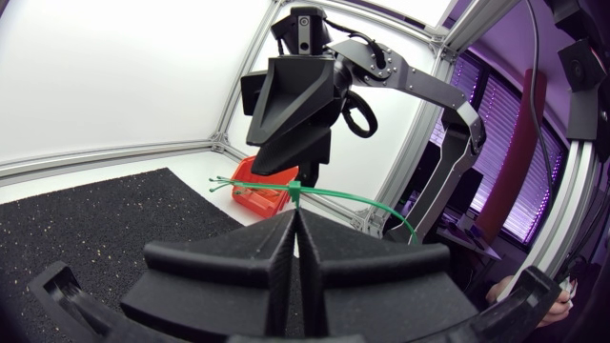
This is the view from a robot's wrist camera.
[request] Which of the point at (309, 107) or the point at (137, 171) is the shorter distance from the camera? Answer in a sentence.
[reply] The point at (309, 107) is nearer the lens.
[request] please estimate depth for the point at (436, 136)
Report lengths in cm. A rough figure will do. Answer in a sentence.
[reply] It's about 205 centimetres away.
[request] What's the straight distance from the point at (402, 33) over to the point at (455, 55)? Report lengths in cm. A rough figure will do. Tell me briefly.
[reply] Looks like 22 centimetres.
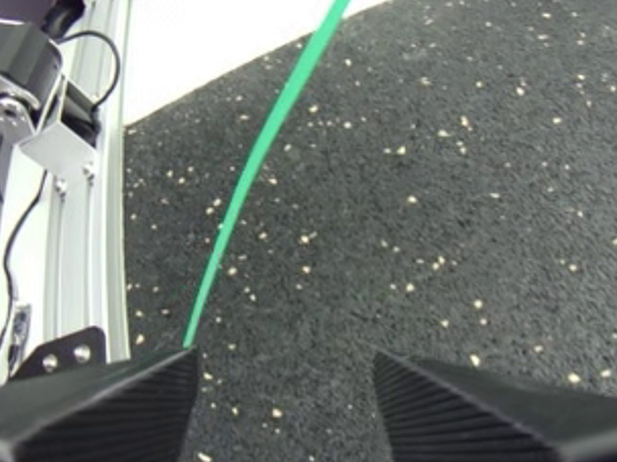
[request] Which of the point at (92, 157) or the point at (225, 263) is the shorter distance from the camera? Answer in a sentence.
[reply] The point at (225, 263) is nearer the lens.
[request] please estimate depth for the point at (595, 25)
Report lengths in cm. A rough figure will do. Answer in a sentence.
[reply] It's about 30 centimetres away.
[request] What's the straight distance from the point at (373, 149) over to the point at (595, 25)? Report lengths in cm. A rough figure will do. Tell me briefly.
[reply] Looks like 22 centimetres.
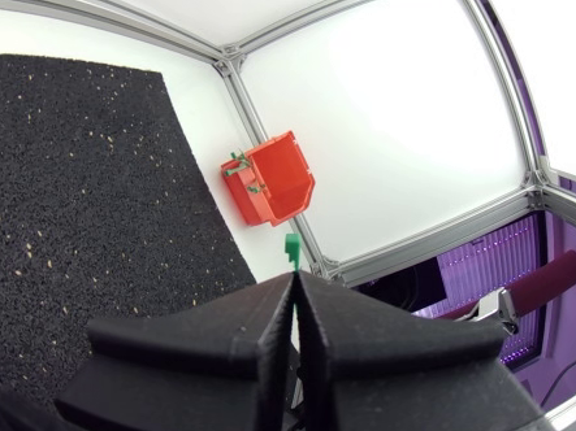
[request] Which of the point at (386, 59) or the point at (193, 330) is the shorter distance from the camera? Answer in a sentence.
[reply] The point at (193, 330) is nearer the lens.
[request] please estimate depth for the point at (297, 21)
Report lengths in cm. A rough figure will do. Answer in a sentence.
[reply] It's about 67 centimetres away.
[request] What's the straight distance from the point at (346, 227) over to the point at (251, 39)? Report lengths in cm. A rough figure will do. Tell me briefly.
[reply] Looks like 61 centimetres.
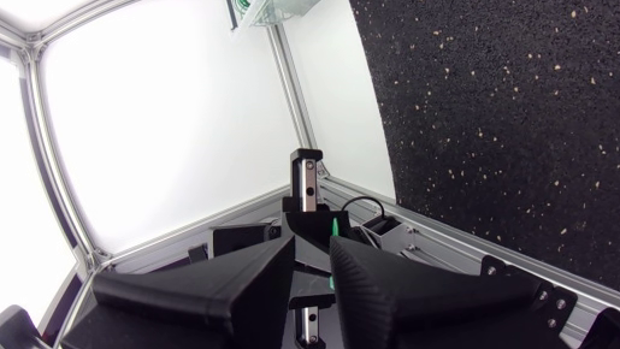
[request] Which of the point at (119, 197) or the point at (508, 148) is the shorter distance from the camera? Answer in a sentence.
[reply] The point at (508, 148) is nearer the lens.
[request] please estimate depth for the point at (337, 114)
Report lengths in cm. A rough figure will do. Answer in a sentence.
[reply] It's about 63 centimetres away.
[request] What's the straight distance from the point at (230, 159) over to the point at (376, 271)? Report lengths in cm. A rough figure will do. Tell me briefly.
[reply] Looks like 74 centimetres.
